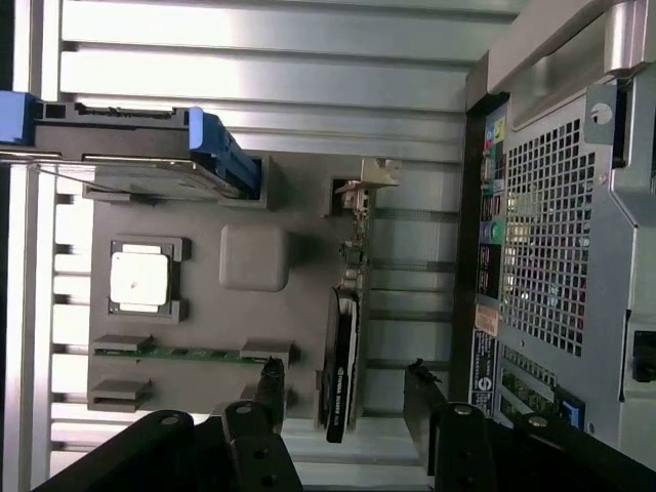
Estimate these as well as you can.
**distance from camera to pixel 295,192, in millimetres? Roughly is fine.**
roughly 313 mm

**how far away is pixel 386,222 from the camera in this shot
Give it in millimetres. Roughly is fine.**
roughly 321 mm

**Where along the depth axis is pixel 480,351, counting from the camera, in millimetres? Roughly is fine.**
roughly 305 mm

**What's the z-distance of pixel 375,138 from the camera, in millimetres? Roughly is fine.**
roughly 319 mm

**Is distance camera to pixel 328,195 smaller than 700 mm? (Y/N)**
Y

**how far between pixel 328,195 and pixel 595,415
Give it in millimetres. Roughly is fine.**
roughly 188 mm

